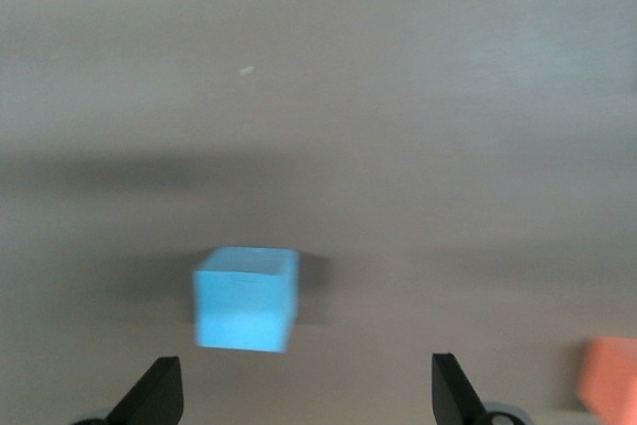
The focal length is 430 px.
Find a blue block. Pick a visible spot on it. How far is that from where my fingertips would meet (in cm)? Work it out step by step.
Where the fingertips would meet: pixel (307, 362), depth: about 16.4 cm
Blue block: pixel (246, 286), depth: about 29.4 cm
Forward = object depth - fingertip depth = 29.4 - 16.4 = 13.0 cm
Right of the fingertips: about -5.1 cm
Down from the fingertips: about -0.6 cm
Total distance = sqrt(forward^2 + right^2 + down^2) = sqrt(13.0^2 + (-5.1)^2 + (-0.6)^2) = 14.0 cm
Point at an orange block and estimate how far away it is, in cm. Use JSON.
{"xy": [632, 381], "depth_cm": 30.4}
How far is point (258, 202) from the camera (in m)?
0.34
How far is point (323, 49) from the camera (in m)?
0.31
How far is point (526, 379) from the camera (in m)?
0.36
